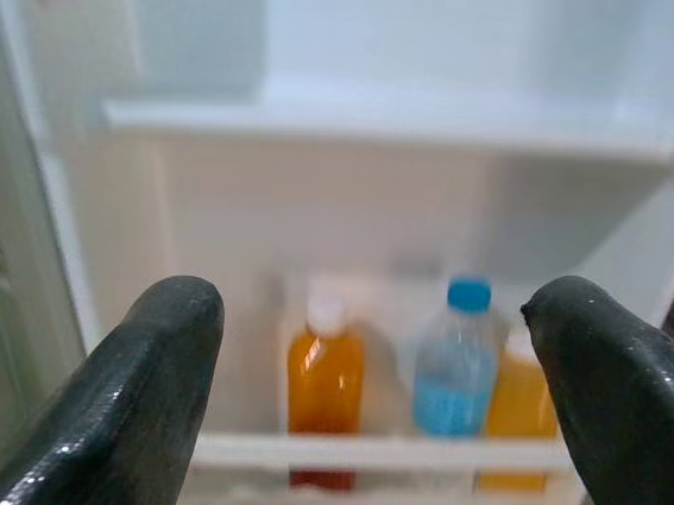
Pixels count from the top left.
**If the white cap located at <327, 308> were turned to face away from the blue-capped bottle located at <457, 359>, which way would it face in the image, right or left?**
left

**To push the blue-capped bottle located at <457, 359> aside, should the gripper travel along the right or left part of the frame?**
right

**Is the statement that the white cap located at <327, 308> outsizes the blue-capped bottle located at <457, 359> in real life untrue?**
yes

**If you wanted to hide one of these under the other, which would go on top, the blue-capped bottle located at <457, 359> or the white cap located at <327, 308>?**
the blue-capped bottle

